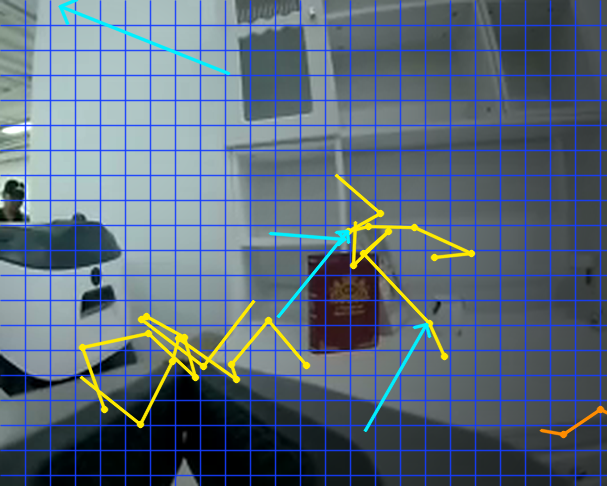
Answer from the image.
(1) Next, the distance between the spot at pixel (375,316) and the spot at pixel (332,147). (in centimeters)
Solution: 42.7 cm.
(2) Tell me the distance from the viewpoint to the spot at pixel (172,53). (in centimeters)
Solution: 114.0 cm.
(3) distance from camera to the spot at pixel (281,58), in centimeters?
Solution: 83.8 cm.
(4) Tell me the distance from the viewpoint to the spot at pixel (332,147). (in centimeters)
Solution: 88.5 cm.
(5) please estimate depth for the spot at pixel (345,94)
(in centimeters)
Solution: 107.3 cm.
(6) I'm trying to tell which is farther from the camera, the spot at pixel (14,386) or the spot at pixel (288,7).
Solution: The spot at pixel (288,7).
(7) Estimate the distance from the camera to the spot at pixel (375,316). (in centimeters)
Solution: 86.1 cm.
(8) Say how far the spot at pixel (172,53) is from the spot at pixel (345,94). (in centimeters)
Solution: 68.8 cm.
